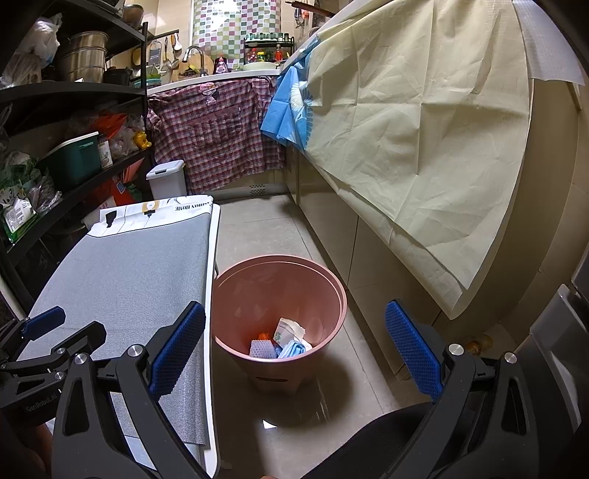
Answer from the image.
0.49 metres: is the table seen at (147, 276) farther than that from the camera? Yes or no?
no
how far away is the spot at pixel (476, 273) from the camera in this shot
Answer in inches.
around 5.6 inches
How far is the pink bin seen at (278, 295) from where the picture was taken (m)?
around 0.510 metres
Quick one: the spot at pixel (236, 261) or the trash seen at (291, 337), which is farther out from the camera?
the spot at pixel (236, 261)
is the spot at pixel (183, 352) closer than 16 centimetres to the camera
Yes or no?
yes
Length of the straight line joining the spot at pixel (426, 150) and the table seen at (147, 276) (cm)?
around 48.7 centimetres
